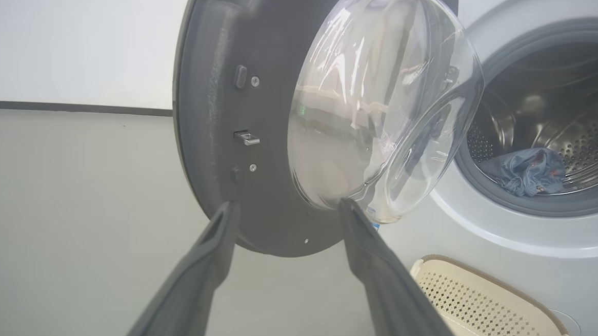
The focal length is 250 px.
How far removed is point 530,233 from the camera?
1.584 feet

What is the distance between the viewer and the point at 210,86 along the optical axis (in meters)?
0.18

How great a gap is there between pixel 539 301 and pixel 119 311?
85.7 centimetres

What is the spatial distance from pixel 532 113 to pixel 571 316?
0.52m

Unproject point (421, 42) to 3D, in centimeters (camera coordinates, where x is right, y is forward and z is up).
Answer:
(12.8, 26.2, 13.1)

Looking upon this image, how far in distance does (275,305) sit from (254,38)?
539mm

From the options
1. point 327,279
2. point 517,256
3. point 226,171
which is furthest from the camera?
point 327,279

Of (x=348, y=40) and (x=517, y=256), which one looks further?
(x=517, y=256)

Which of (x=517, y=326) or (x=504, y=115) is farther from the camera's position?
(x=504, y=115)

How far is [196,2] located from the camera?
171 millimetres

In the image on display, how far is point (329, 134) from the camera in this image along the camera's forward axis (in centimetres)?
25.4

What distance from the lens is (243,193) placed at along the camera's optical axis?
0.24m

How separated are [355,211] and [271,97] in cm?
14.6

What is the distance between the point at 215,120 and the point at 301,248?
0.23m

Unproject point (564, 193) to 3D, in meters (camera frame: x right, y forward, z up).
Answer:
(0.514, 0.461, -0.049)

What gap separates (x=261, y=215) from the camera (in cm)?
26.7

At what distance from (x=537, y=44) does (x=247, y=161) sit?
1.682 feet

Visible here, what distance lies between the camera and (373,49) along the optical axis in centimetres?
24.0

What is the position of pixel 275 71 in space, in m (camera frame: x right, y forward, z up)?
(-0.019, 0.205, 0.078)

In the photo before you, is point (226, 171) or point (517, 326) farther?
point (517, 326)

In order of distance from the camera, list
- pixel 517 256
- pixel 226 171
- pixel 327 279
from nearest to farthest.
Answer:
1. pixel 226 171
2. pixel 517 256
3. pixel 327 279

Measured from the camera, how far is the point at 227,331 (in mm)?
476

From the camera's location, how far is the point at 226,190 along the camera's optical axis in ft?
0.73
